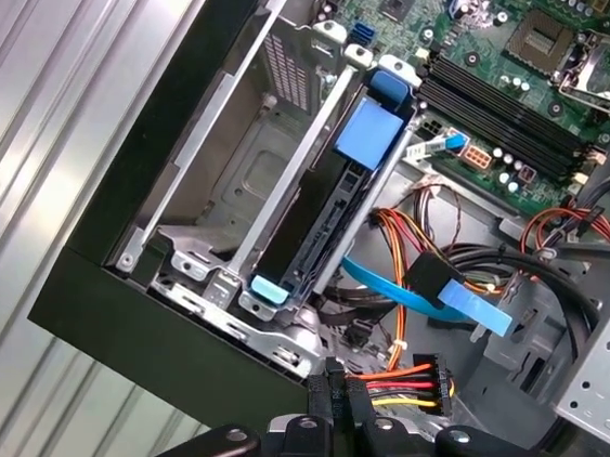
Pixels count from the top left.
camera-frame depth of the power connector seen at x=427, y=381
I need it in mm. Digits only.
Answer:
177
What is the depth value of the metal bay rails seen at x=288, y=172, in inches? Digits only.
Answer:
7.7
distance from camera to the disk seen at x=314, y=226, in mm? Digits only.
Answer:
195
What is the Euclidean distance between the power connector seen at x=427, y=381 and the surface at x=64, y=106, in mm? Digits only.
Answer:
349
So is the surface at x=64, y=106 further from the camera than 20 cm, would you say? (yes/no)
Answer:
Yes.
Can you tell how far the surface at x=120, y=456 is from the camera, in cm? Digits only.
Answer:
35.5
